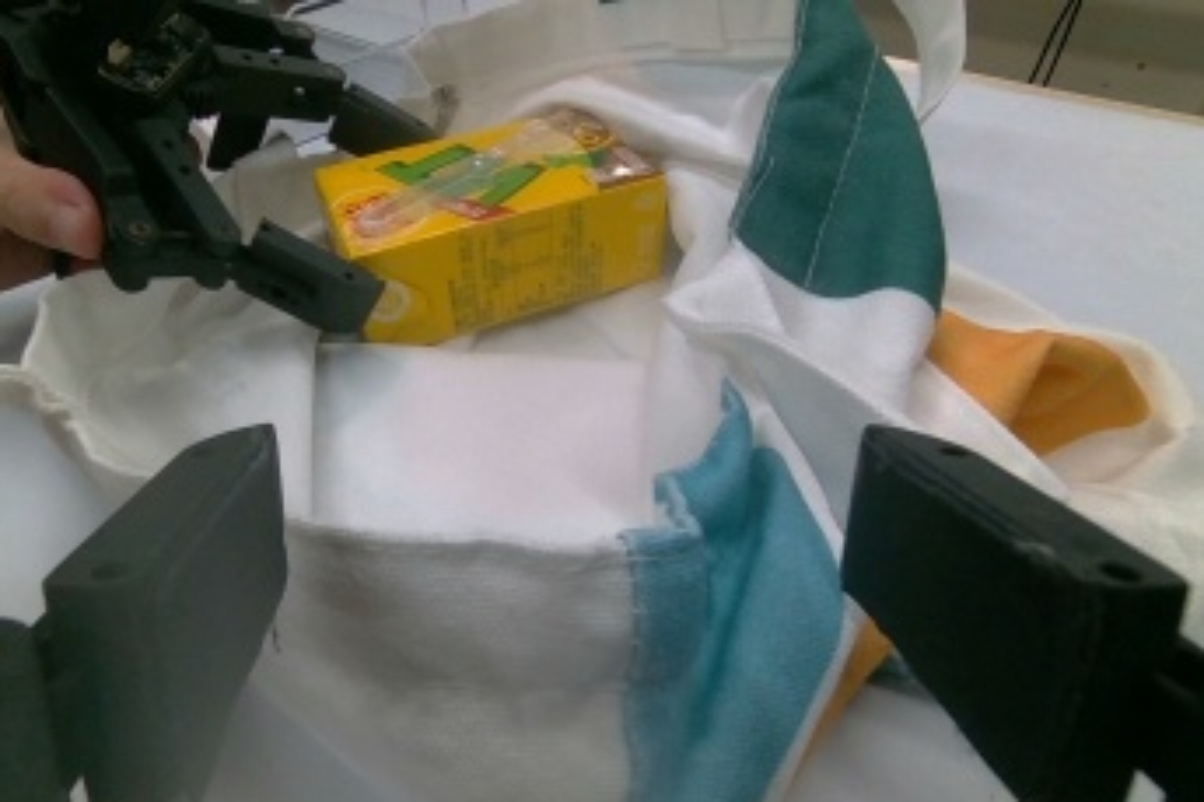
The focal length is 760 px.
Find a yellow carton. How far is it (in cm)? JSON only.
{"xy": [505, 222], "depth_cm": 23.8}
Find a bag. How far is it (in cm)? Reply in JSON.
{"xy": [572, 656], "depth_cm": 10.7}
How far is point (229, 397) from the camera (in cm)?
22.7
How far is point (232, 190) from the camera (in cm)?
27.3
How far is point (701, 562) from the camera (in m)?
0.110
